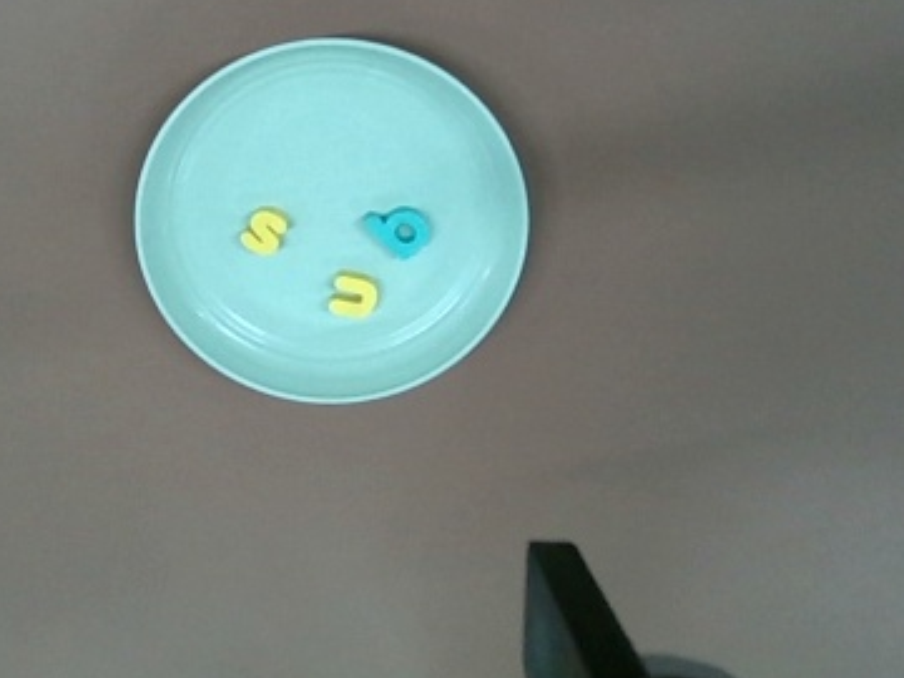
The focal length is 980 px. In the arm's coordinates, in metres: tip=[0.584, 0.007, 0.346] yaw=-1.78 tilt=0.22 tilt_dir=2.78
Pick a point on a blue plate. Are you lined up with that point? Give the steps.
Blue plate: pixel (335, 136)
Spot straight below the gripper: (307, 103)
Offset right in the image ≈ 0.013 m
Offset up in the image ≈ -0.018 m
Image right, in the arm's axes = (cos(yaw), sin(yaw)) = (cos(-1.78), sin(-1.78)) = (-0.208, -0.978)
Image up, in the arm's axes = (-sin(yaw), cos(yaw)) = (0.978, -0.208)
Move = offset right * image right + offset up * image up = 0.013 * (-0.208, -0.978) + (-0.018) * (0.978, -0.208) = (-0.020, -0.009) m
New position = tip + move = (0.584, 0.007) + (-0.020, -0.009) = (0.564, -0.002) m
Length of the move = sqrt((-0.020)^2 + (-0.009)^2) = 0.022 m
Lined up (within 0.02 m)? 0.022 >= 0.02, so no
